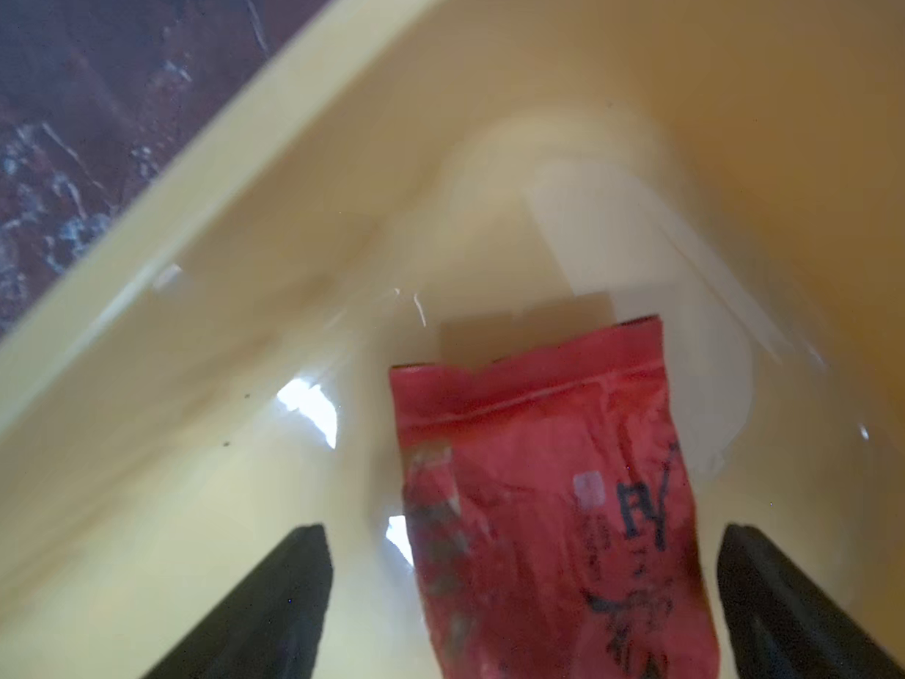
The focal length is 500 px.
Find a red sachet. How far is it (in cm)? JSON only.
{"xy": [546, 488], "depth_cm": 8.9}
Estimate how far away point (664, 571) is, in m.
0.090
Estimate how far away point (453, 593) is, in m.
0.090
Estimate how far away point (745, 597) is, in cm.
8.6
